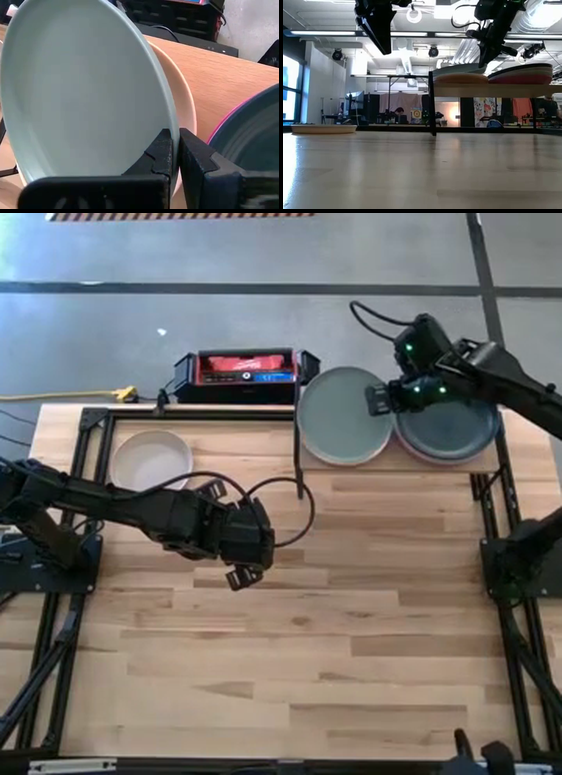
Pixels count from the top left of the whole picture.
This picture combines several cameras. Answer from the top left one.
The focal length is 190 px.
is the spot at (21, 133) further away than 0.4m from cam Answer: no
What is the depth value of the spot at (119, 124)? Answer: 13.2cm from the camera.
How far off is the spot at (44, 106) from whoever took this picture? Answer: Approximately 17.8cm.
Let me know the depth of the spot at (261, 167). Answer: Its depth is about 13.7cm.
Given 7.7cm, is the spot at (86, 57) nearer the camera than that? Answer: no
